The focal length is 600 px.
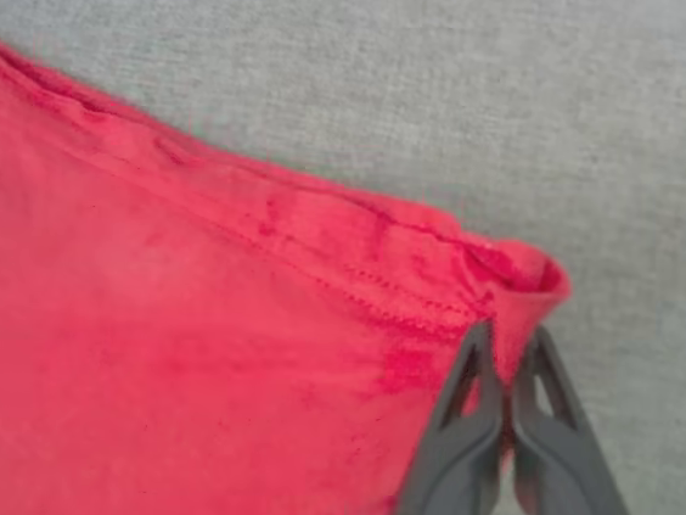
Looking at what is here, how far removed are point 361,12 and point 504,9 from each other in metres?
0.043

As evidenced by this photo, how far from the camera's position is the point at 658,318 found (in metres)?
0.141

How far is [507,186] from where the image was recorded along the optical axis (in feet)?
0.530

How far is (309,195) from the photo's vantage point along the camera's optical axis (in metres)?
0.168

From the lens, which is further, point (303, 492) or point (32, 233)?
point (32, 233)

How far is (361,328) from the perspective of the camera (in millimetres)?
155

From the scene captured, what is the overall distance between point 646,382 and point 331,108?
0.118 meters

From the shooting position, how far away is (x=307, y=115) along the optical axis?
185mm

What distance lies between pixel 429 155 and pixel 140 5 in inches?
4.28

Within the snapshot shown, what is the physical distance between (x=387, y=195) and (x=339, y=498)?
0.080 m

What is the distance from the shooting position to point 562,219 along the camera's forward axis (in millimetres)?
155

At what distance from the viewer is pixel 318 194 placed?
168mm

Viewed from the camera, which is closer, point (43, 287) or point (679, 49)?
point (679, 49)

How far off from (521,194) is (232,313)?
83 mm

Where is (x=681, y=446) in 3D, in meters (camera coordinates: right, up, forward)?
(0.084, -0.048, 0.132)

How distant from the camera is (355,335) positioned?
0.155m

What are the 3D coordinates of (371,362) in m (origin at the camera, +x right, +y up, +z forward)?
(0.007, -0.027, 0.153)

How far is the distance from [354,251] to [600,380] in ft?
0.238

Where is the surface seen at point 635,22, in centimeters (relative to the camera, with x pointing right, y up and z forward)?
(8.4, 7.0, 16.4)

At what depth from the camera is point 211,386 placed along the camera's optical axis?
16.6 centimetres

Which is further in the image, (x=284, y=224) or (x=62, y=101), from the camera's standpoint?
(x=62, y=101)
